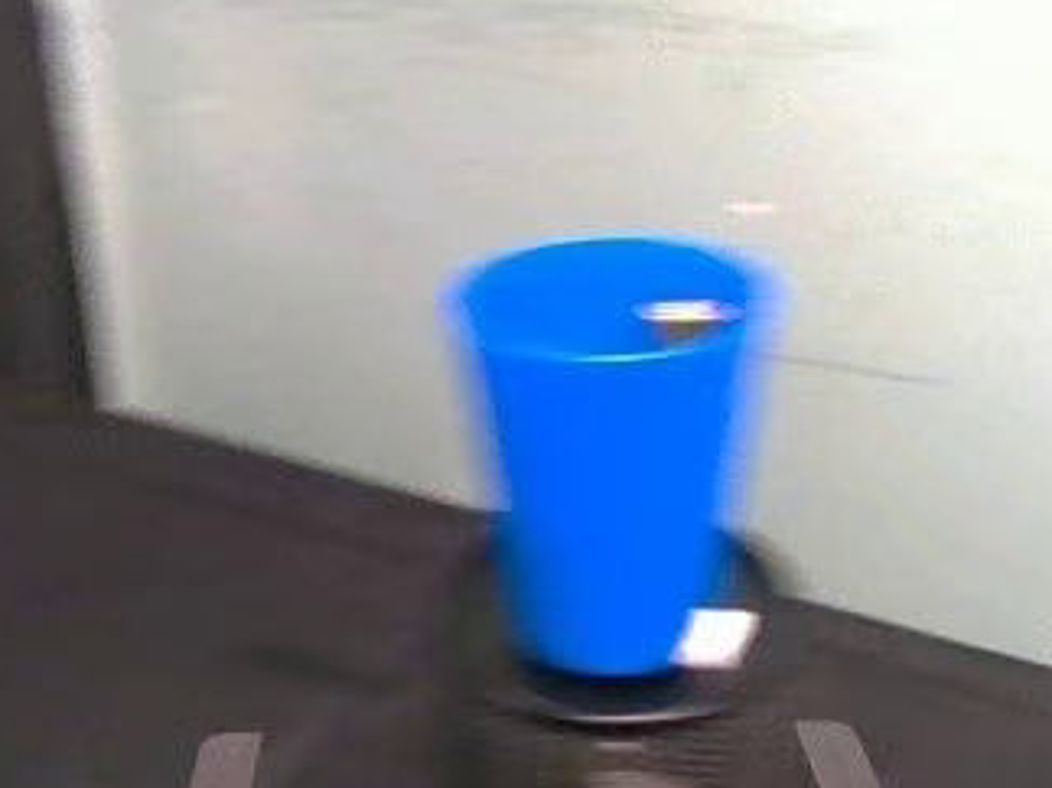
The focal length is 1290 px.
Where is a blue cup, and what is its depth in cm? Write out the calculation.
Position in the image: (623, 317)
Edge pixels: (540, 659), (629, 238)
Size in pixels = sqrt((629 - 540)^2 + (659 - 238)^2) = 430 px
True size ≈ 9.5 cm
Distance from the camera = focal length * true size / size in pixels = 1290 * 9.5 / 430 = 28.5 cm
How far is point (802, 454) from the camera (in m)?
0.770
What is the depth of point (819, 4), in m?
0.664
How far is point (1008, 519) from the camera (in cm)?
71.8
